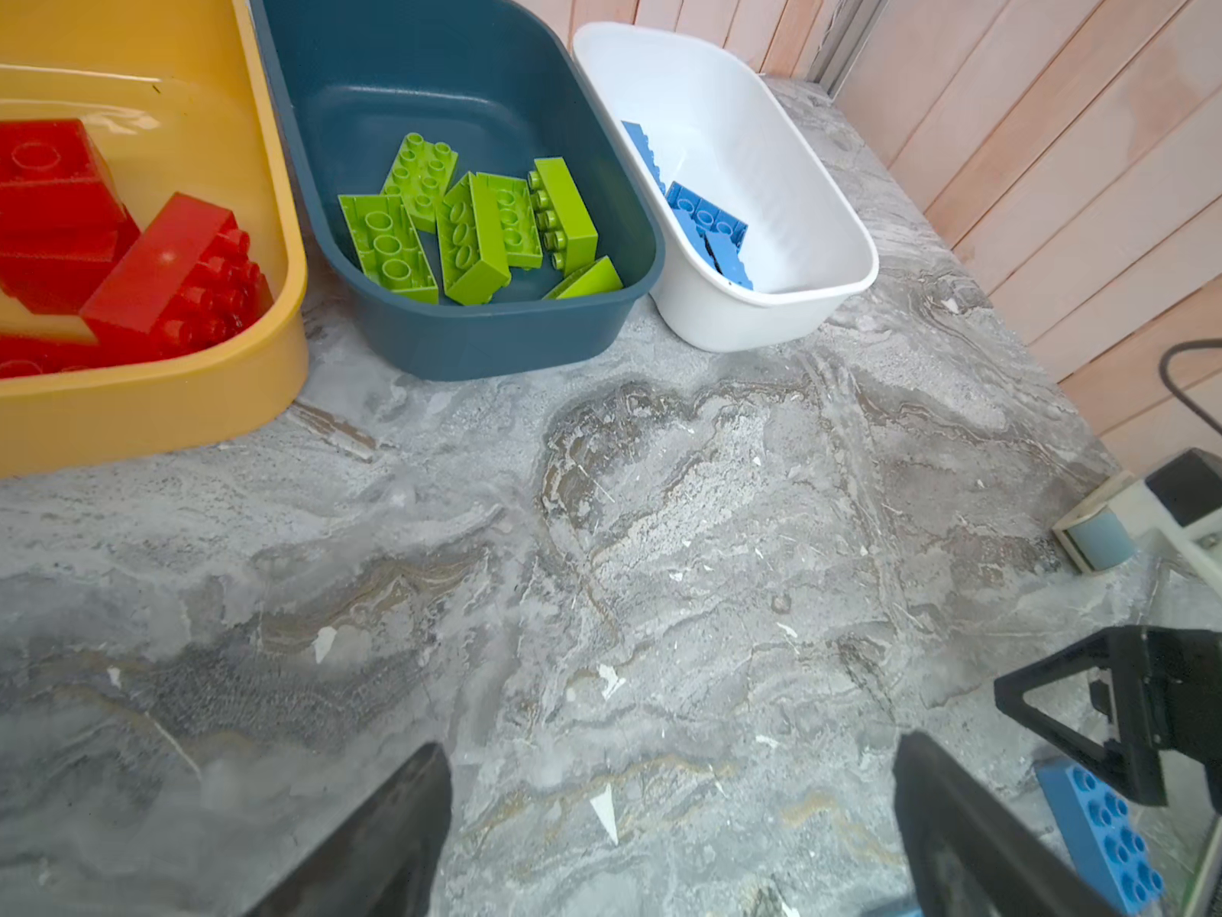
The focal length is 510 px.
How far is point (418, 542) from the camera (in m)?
0.234
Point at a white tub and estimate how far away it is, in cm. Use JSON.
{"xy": [725, 141], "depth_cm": 43.4}
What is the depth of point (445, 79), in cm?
34.6
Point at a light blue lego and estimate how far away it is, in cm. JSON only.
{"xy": [1093, 813], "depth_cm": 27.7}
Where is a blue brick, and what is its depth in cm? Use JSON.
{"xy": [721, 246], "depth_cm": 35.2}
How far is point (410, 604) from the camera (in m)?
0.222
